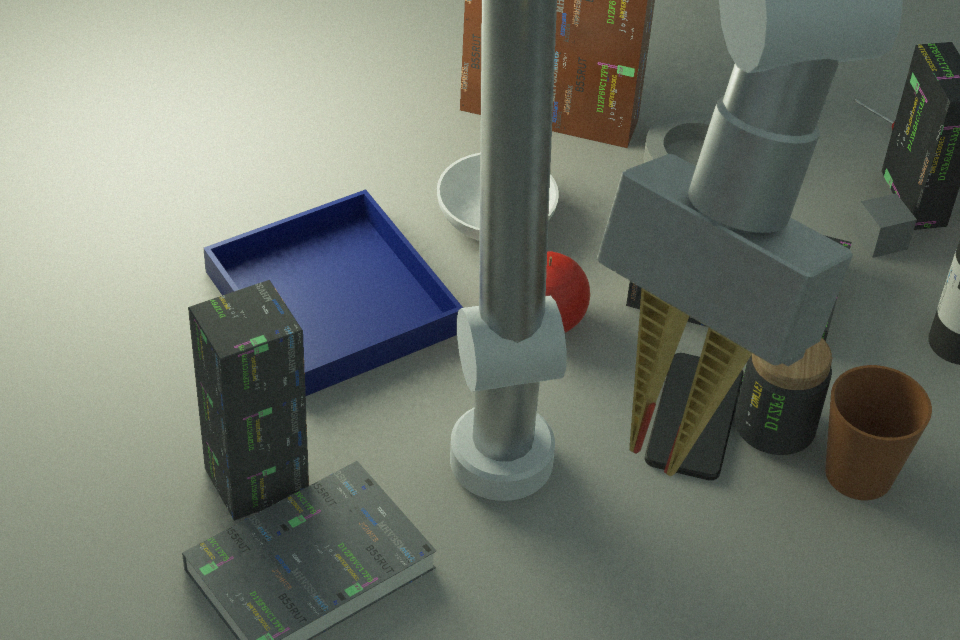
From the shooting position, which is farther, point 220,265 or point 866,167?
point 866,167

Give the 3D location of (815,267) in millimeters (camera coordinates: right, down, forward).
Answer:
(190, -30, 1003)

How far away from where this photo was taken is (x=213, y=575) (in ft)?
4.88

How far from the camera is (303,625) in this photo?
145.6 centimetres

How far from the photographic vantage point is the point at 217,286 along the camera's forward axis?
175.7 cm

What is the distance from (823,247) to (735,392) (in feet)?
2.18

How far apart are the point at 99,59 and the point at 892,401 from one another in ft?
3.19

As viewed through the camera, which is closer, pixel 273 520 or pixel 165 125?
pixel 273 520

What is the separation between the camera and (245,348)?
55.87 inches

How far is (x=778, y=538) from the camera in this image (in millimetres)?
1573

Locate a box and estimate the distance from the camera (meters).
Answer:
(927, 136), 1.803 meters

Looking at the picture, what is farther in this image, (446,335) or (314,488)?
(446,335)

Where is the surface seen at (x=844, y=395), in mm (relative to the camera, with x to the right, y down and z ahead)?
(328, 68, 1596)

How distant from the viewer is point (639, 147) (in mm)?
1941

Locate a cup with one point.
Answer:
[875, 413]

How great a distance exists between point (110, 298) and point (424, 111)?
0.43 m

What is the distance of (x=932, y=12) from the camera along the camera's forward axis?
2.14 meters

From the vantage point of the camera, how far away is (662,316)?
43.16 inches

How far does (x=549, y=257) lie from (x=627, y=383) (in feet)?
0.47
